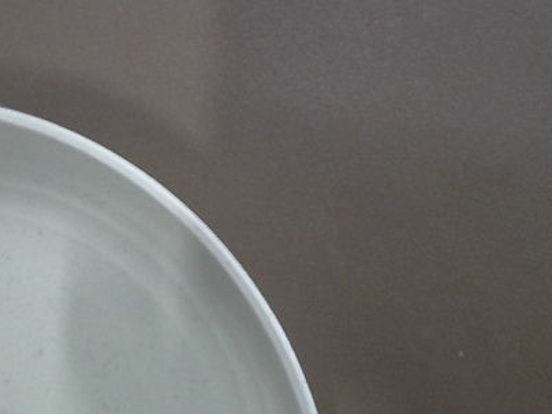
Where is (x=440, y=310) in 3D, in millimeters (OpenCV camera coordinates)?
(42, 26, 163)

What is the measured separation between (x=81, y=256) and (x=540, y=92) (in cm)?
12.5

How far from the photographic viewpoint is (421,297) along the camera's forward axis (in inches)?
6.44

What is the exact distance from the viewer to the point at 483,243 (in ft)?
0.530

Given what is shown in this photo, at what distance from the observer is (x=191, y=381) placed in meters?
0.162

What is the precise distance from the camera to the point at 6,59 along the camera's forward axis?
0.174m

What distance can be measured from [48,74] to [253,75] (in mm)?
57

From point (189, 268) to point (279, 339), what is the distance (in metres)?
0.028

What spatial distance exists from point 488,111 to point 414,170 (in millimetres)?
24

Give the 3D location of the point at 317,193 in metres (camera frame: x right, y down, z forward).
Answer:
(0.011, -0.004, 0.165)

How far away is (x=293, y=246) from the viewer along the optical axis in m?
0.167

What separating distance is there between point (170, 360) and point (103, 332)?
19 mm

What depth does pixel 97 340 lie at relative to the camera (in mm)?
166

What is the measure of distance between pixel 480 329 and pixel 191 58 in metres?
0.103

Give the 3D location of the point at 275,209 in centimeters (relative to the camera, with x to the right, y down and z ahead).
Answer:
(0.0, 0.1, 16.7)

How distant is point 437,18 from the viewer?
0.527 feet

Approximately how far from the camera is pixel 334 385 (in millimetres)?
167

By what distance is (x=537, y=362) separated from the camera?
161 mm
